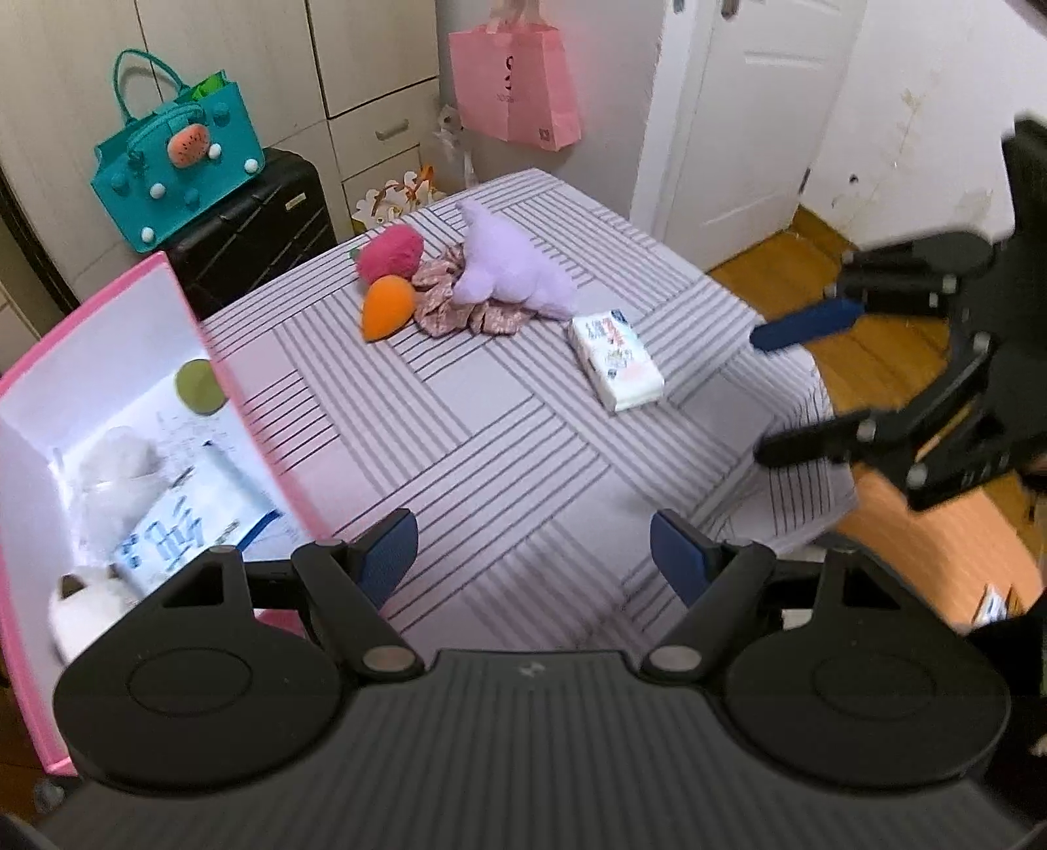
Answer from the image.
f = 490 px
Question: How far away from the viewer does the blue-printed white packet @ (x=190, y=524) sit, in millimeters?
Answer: 255

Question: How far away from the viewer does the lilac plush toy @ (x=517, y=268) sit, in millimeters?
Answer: 338

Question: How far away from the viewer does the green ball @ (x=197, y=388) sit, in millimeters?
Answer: 306

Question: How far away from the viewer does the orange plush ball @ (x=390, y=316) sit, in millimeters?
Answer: 356

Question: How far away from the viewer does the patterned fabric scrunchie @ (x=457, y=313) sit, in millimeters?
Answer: 352

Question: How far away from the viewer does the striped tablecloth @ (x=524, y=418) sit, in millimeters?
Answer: 335

